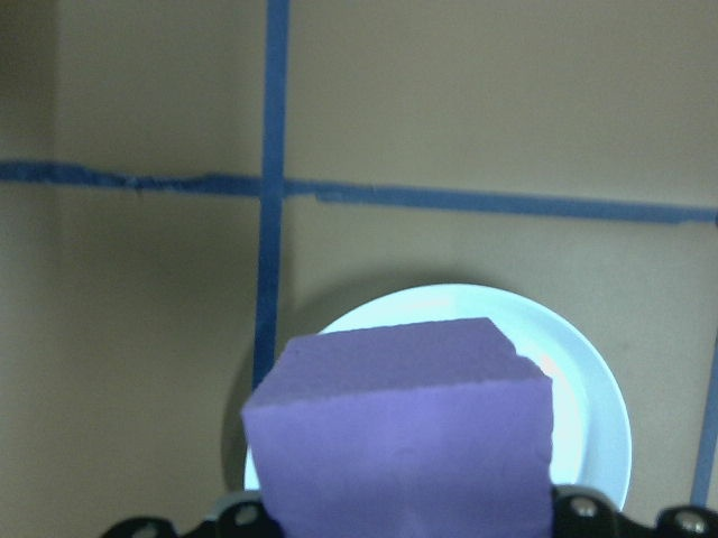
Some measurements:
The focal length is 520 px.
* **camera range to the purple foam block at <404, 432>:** 110 mm
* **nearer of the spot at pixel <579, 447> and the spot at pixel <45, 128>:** the spot at pixel <45, 128>
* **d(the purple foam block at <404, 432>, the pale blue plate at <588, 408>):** 219 mm
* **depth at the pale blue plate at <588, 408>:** 290 mm
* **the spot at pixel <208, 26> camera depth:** 250 mm
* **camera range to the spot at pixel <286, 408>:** 109 mm
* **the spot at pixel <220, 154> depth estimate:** 259 mm
